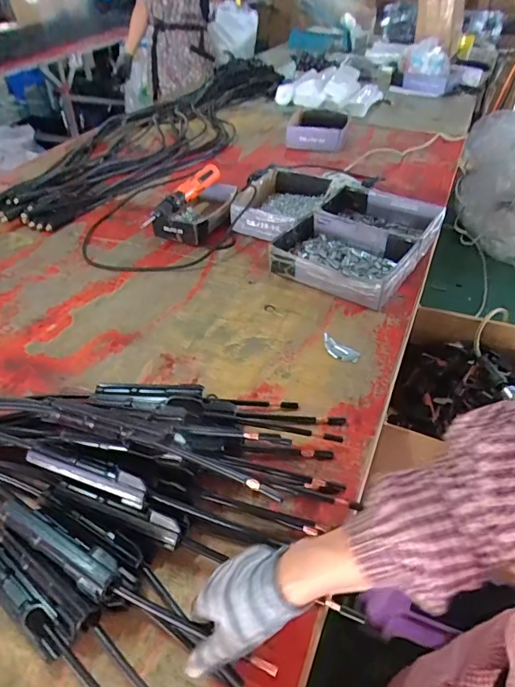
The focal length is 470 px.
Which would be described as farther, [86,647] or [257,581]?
[86,647]

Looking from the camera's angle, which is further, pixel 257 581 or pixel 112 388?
pixel 112 388

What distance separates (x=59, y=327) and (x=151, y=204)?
0.565 metres

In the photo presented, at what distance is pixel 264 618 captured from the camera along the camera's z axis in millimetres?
358

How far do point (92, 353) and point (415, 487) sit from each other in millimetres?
605

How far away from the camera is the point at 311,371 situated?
0.746 m

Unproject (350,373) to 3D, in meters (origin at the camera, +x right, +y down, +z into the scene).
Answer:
(0.146, 0.048, 0.738)

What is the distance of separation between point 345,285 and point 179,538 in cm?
54.5

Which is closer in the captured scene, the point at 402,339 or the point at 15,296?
the point at 402,339

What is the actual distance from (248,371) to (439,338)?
0.499 meters

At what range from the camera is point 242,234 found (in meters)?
1.128

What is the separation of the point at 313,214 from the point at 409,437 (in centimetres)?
54.5

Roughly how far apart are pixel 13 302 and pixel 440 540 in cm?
87.2

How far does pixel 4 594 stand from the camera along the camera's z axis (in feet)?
1.547

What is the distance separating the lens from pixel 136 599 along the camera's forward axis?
1.468 ft

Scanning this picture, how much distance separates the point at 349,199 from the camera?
115.7cm

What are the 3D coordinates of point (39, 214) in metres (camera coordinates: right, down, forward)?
(-0.559, -0.331, 1.200)

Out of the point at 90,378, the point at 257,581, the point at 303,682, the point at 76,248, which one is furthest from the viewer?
the point at 76,248

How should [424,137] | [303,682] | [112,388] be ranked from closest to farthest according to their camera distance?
1. [303,682]
2. [112,388]
3. [424,137]

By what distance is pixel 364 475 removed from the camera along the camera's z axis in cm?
60.3

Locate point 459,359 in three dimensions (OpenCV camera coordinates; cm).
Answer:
(42.3, 3.4, 97.9)

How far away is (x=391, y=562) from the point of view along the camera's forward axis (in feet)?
1.095

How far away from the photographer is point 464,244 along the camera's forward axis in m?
2.438
